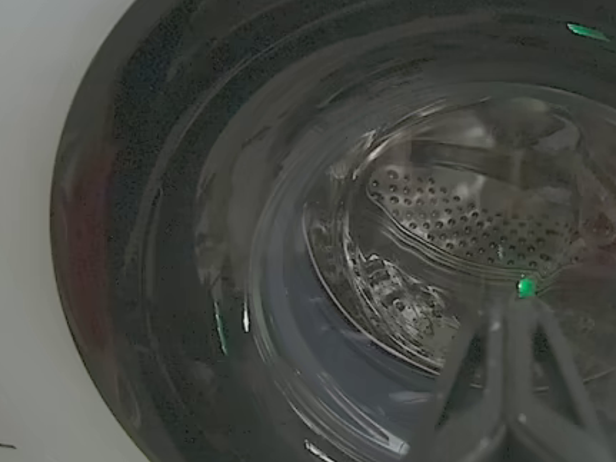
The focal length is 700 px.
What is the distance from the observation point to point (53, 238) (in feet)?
1.46

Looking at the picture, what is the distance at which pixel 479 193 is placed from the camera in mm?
437

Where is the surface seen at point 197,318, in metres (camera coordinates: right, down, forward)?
(-0.064, 0.054, 0.463)

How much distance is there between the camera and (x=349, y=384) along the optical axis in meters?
0.51

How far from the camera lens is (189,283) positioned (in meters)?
0.45

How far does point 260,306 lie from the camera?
0.47 m

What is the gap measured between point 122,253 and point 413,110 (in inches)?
7.27

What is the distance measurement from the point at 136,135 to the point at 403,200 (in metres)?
0.16

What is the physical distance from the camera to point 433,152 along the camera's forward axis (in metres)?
0.43

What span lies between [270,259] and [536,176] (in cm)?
17.3

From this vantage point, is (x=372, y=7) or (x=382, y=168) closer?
(x=372, y=7)

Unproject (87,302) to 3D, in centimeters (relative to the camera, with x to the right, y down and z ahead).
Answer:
(-12.4, 4.3, 46.1)

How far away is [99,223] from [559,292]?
0.28 metres

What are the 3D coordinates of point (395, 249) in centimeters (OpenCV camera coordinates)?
(5.7, 1.2, 48.1)

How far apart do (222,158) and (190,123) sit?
2.4cm

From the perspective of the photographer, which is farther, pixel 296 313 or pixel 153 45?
pixel 296 313

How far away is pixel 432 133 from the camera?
420 millimetres

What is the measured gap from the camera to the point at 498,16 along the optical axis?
0.32 m

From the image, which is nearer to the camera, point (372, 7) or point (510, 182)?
point (372, 7)

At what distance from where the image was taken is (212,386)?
48.5 cm

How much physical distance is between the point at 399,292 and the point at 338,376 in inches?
2.92
